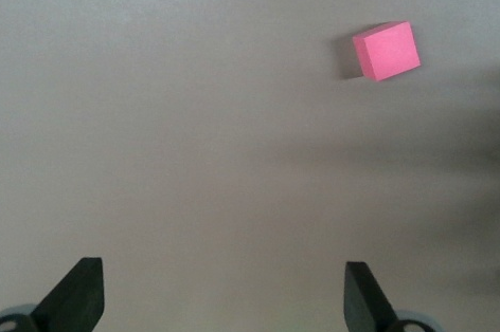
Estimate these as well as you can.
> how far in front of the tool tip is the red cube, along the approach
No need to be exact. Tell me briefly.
About 37 centimeters along the axis.
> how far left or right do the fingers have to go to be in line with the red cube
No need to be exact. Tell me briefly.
18 centimeters to the right, approximately.
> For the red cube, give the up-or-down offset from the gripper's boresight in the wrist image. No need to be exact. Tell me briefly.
Should be 13 centimeters up.
